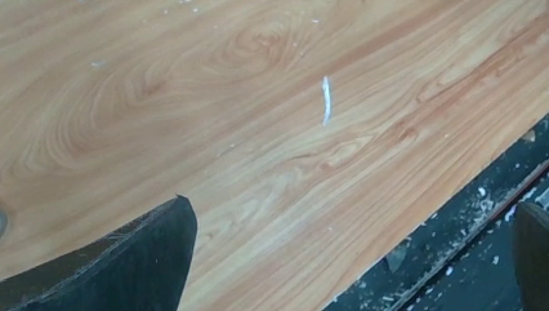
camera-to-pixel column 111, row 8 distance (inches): 13.4
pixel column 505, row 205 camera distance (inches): 16.9
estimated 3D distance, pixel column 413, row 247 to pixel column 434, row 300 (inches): 1.6
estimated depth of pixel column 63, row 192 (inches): 12.6
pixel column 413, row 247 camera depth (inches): 15.6
